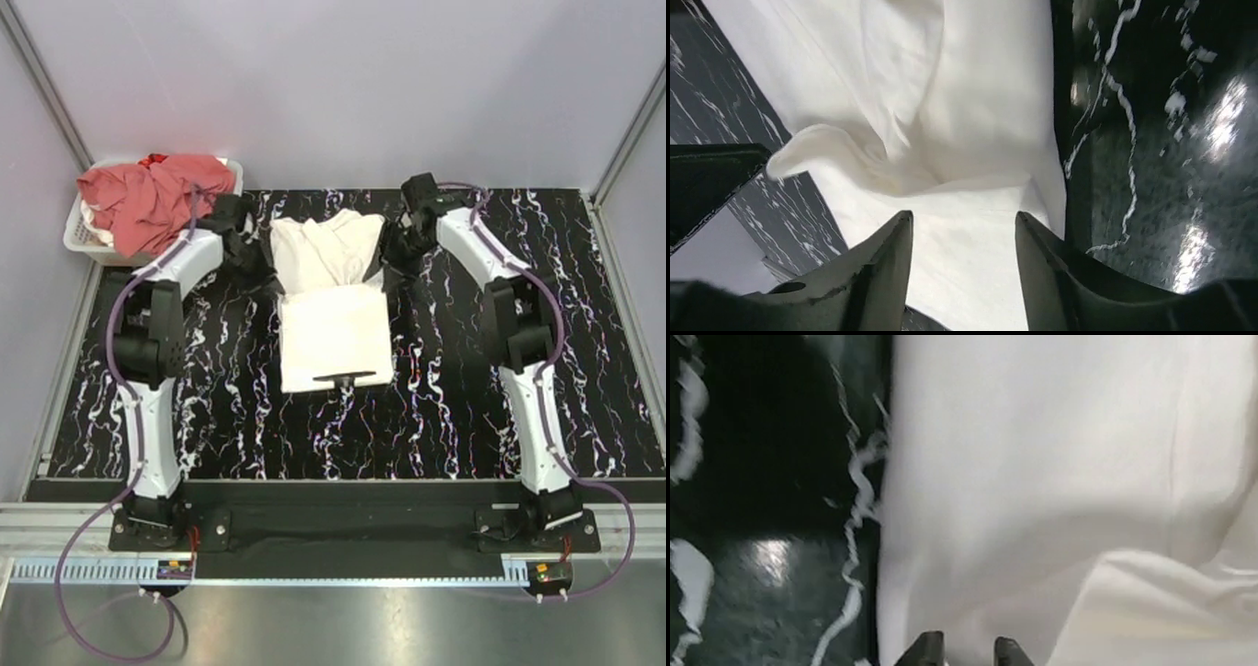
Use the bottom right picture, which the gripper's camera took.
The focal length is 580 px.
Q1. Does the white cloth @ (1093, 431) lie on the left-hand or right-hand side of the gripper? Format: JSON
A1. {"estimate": "right"}

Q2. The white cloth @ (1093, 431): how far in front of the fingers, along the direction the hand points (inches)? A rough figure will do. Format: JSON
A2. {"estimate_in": 2}

